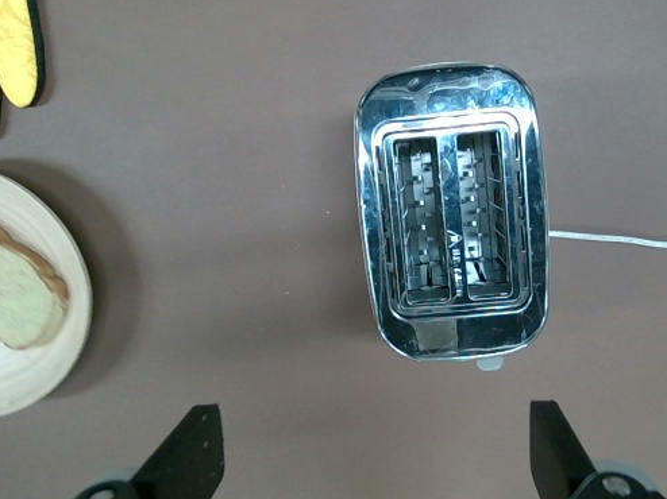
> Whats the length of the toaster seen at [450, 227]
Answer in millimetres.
248 mm
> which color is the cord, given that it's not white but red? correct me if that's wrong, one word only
White
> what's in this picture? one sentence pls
A shiny metal two-slot toaster sits on a grey-brown surface, with a slice of bread on a white plate to the left, part of a yellow item with dark trim in the top-left corner, and two black gripper fingers at the bottom.
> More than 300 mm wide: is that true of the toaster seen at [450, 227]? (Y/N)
N
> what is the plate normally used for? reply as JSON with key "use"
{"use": "holding or serving food"}
